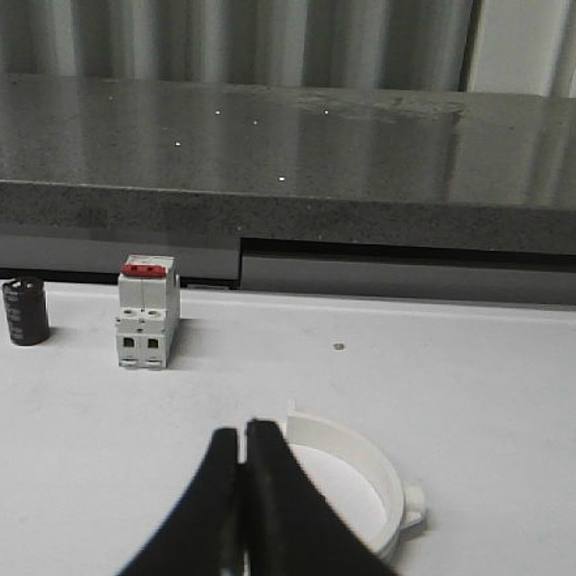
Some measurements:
how far to strafe and how far to raise or lower to aim at the white clamp
Use centimeters. Digits only. Use signs: + is left and down.
-8.1, +14.6

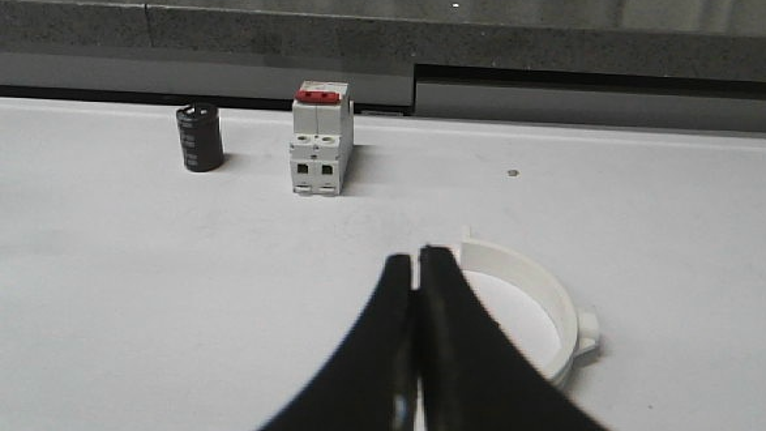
how far to strafe and how far to raise or lower to aim at the white clamp seen at [578, 329]
Use centimeters. Digits only. Count left and down as positive.
-8.3, +15.0

